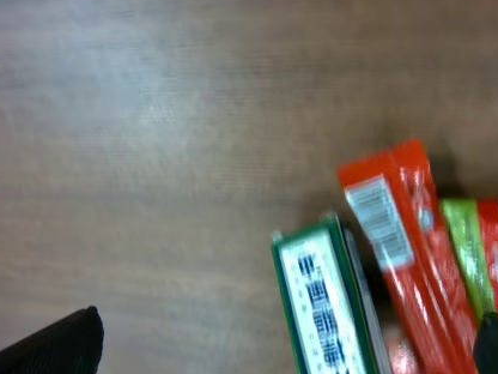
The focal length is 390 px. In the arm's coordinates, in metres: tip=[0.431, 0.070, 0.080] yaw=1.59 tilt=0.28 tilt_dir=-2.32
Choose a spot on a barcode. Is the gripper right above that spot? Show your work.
Barcode: pixel (370, 198)
Going straight down, the gripper lands at: (322, 236)
Gap right in the image ≈ 0.018 m
Gap up in the image ≈ 0.017 m
Image right, in the arm's axes = (cos(yaw), sin(yaw)) = (cos(1.59), sin(1.59)) = (-0.019, 1.000)
Image up, in the arm's axes = (-sin(yaw), cos(yaw)) = (-1.000, -0.019)
Move = gap right × image right + gap up × image up = 0.018 × (-0.019, 1.000) + 0.017 × (-1.000, -0.019) = (-0.017, 0.018) m
Goal = tip + move = (0.431, 0.070) + (-0.017, 0.018) = (0.414, 0.088) m
Length of the move = √((-0.017)² + 0.018²) = 0.025 m
Lined up (within 0.02 m)? 0.025 ≥ 0.02, so no
